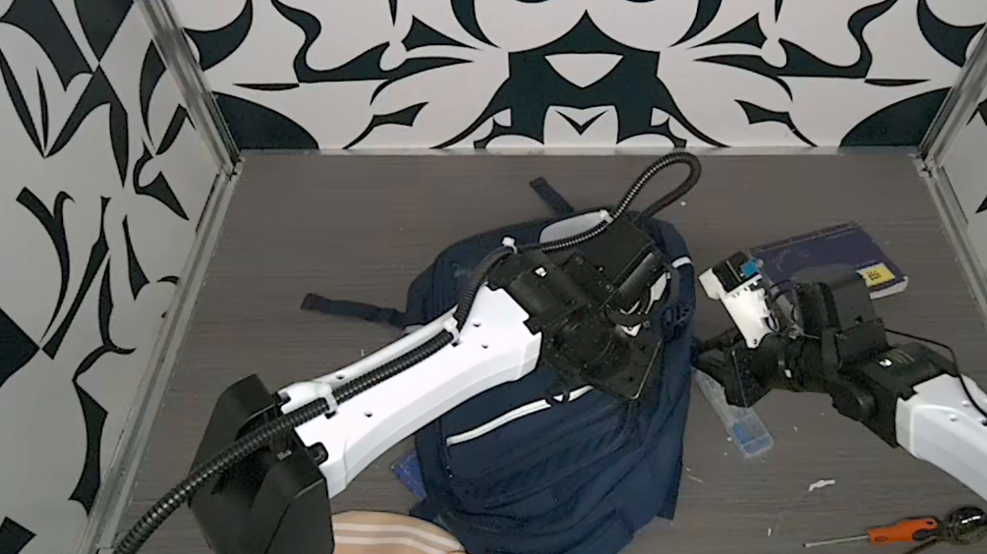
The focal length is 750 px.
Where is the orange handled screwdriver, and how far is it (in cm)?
(886, 534), 83.9 cm
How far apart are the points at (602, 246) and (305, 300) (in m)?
0.574
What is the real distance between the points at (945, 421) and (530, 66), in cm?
79.0
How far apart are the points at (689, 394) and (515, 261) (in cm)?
32.4
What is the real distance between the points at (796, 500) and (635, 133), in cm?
63.2
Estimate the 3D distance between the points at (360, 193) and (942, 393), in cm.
89.9
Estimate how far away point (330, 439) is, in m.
0.452
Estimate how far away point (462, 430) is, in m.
0.842
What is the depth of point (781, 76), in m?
1.185
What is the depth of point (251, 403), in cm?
45.9
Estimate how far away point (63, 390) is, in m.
0.883
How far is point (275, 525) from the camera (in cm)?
43.5
